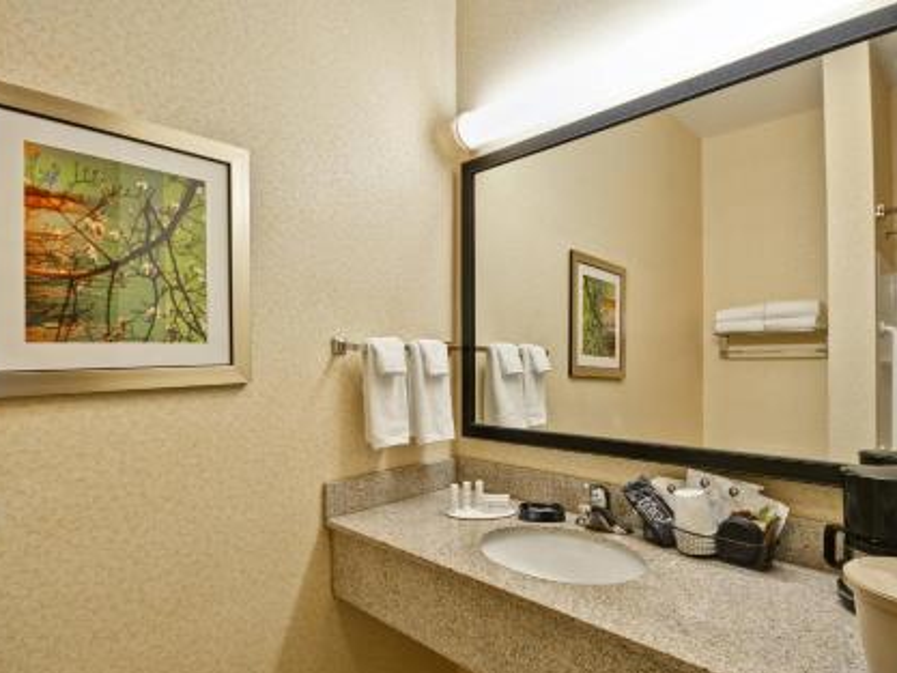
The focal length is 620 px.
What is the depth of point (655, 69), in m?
1.55
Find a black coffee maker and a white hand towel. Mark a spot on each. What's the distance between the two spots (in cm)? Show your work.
Black coffee maker: at (889, 514), depth ≈ 108.8 cm
White hand towel: at (386, 392), depth ≈ 168.6 cm
Difference across the image ≈ 94.9 cm
Depth difference = 168.6 − 108.8 = 59.8 cm
Total distance = √(difference across the image² + depth difference²) = √(94.9² + 59.8²) = 112.2 cm
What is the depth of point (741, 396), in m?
1.41
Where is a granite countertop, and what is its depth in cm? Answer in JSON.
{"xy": [665, 607], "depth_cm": 113.5}
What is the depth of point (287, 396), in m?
1.56
